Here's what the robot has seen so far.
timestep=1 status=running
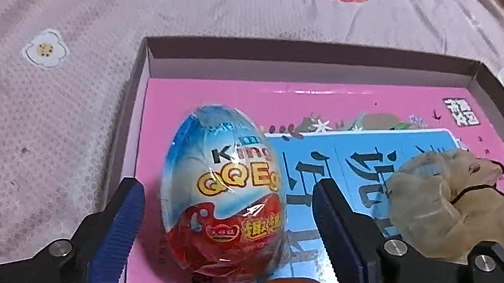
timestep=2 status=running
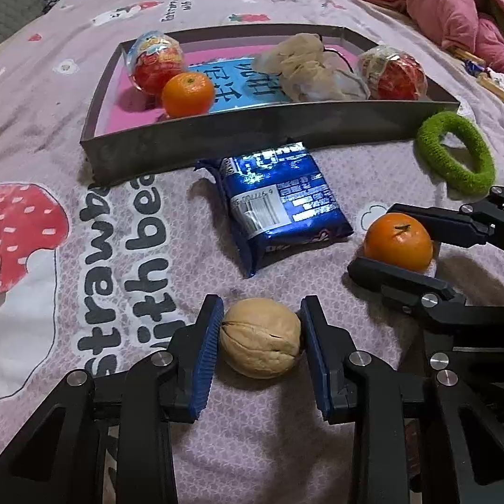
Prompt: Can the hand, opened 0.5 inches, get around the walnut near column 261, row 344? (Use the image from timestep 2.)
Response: no

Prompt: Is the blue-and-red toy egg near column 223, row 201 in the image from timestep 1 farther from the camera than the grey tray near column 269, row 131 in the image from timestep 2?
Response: no

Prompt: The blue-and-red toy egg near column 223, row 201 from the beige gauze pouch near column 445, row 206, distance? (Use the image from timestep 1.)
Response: around 4.1 inches

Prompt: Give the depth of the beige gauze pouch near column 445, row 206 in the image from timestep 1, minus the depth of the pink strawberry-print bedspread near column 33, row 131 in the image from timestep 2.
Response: -3.2 inches

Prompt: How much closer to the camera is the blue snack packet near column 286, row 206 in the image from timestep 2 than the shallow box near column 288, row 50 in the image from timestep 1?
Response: 3.1 inches

